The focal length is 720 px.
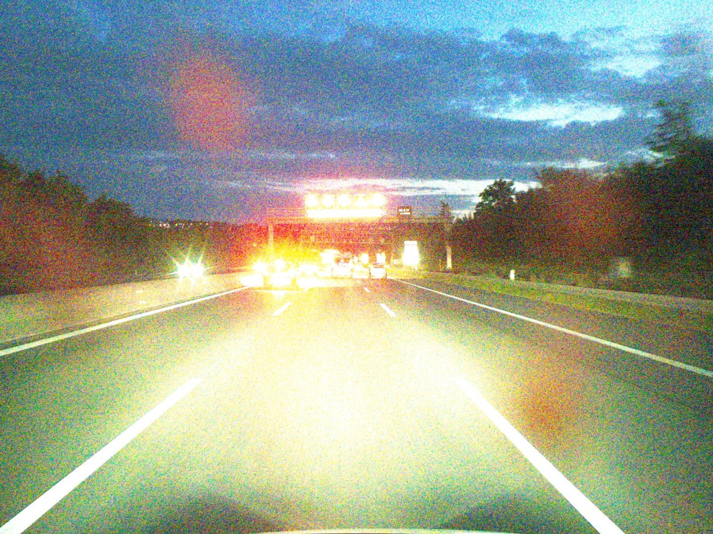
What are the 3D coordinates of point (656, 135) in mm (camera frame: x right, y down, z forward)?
(13306, -5581, 31872)

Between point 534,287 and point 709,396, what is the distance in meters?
27.4

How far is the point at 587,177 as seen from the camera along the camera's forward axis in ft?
159

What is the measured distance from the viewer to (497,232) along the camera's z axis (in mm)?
61936

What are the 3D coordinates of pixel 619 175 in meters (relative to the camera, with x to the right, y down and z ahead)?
(14.09, -4.71, 38.51)

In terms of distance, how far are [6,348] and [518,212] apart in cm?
4561

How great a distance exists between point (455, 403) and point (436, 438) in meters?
1.66

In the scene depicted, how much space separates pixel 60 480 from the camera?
4.97 m

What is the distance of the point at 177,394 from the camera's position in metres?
8.24

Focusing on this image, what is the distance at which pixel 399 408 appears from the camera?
7515 mm

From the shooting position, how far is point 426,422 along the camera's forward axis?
6.97 m

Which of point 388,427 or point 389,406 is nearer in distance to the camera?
point 388,427

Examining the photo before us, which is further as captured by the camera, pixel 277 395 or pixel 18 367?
pixel 18 367

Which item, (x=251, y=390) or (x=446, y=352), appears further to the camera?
(x=446, y=352)

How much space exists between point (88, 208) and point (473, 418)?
79480 millimetres

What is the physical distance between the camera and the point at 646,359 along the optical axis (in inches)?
469

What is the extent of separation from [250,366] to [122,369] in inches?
70.1

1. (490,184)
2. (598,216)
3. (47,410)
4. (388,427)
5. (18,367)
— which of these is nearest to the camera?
(388,427)

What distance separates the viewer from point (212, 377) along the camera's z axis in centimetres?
944

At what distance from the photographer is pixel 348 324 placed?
17843 mm

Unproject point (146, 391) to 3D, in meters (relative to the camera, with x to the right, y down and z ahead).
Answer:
(-2.46, 1.39, 8.44)

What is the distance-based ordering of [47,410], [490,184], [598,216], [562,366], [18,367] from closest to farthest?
[47,410]
[18,367]
[562,366]
[598,216]
[490,184]

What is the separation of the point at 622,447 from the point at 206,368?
19.7 ft
